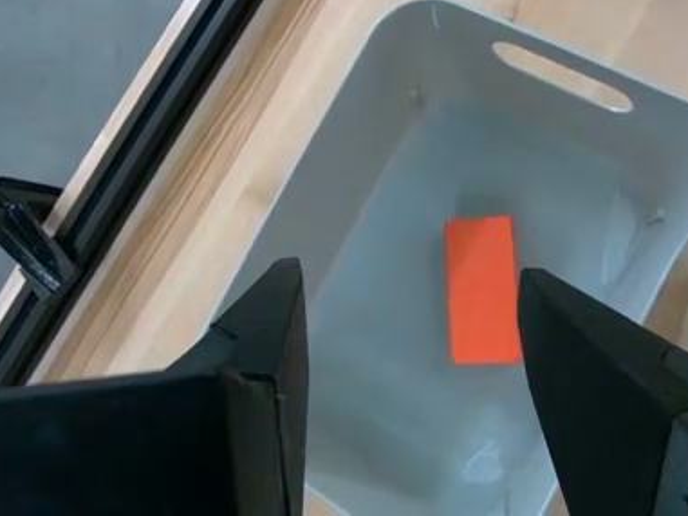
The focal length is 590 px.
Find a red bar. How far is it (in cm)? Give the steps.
Position in the image: (483, 287)
Edge pixels: (478, 216), (485, 362)
Apparent size = √((485 - 478)² + (362 - 216)²) = 146 px
Real size ≈ 6.1 cm
Depth = focal length × real size / apparent size = 590 × 6.1 / 146 = 24.7 cm
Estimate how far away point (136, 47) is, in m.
1.383
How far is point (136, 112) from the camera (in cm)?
31.0
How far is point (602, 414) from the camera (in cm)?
7.3
